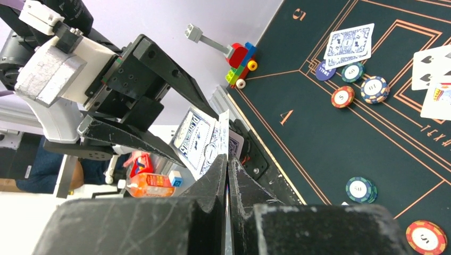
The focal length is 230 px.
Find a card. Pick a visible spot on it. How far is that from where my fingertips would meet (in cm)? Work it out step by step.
Where the fingertips would meet: at (226, 171), depth ~ 14.8 cm
Card: at (348, 44), depth ~ 45.8 cm
Forward = object depth - fingertip depth = 45.8 - 14.8 = 31.0 cm
Right of the fingertips ~ 24.0 cm
Down from the fingertips ~ -19.8 cm
Distance = sqrt(forward**2 + right**2 + down**2) = sqrt(31.0**2 + 24.0**2 + (-19.8)**2) = 43.9 cm
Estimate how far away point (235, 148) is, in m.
0.592
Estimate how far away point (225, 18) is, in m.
0.688
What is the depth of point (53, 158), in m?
1.323
